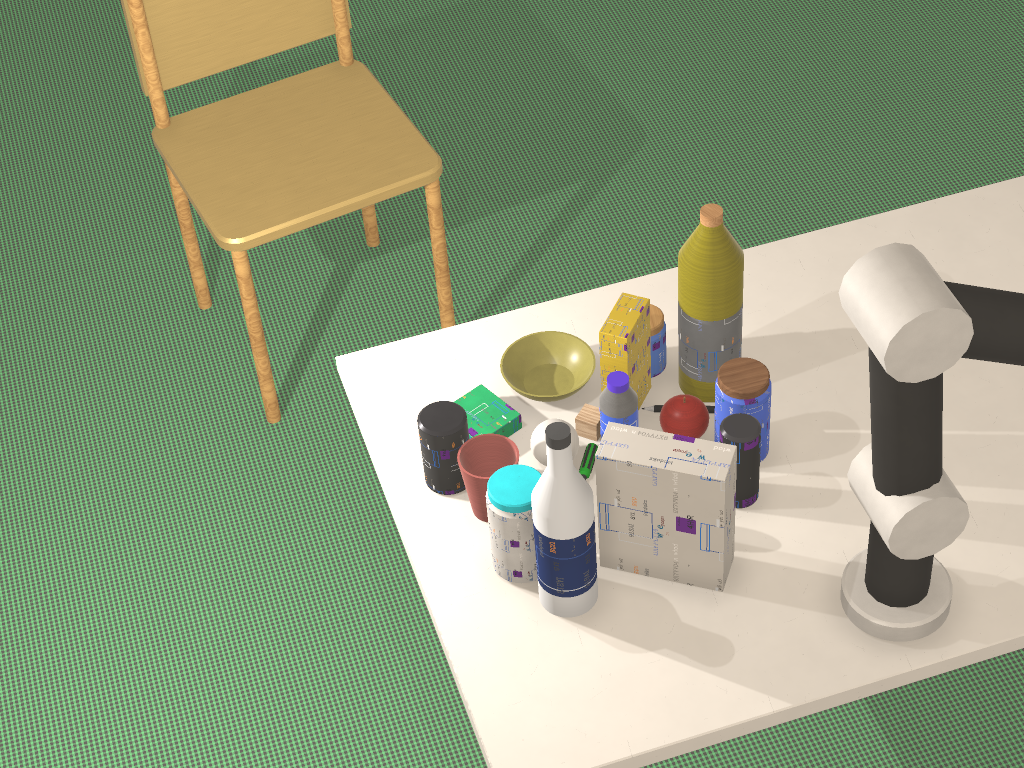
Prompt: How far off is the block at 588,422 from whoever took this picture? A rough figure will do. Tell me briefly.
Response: It's 2.7 m away.

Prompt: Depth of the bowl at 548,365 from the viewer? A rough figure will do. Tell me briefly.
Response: It's roughly 2.8 m from the lens.

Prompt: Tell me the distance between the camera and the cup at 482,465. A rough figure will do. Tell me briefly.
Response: Roughly 2.6 m from the viewpoint.

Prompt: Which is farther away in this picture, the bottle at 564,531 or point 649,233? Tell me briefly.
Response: The farther one is point 649,233.

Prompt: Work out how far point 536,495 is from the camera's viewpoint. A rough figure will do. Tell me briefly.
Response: I'd estimate 2.3 m.

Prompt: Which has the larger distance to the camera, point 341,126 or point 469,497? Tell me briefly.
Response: The farther one is point 341,126.

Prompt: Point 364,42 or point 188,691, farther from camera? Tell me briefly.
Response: Point 364,42, by depth.

